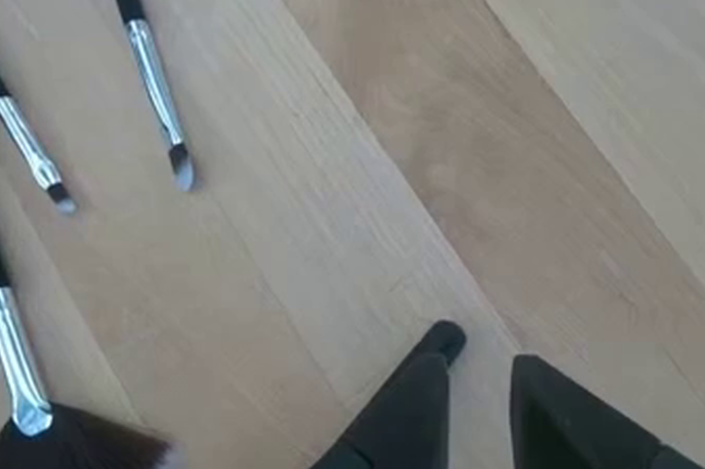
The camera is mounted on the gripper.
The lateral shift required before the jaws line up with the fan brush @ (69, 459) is 101 millimeters left.
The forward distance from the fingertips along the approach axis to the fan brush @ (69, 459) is 50 millimeters.
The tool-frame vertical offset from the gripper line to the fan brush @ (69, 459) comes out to 47 millimeters down.
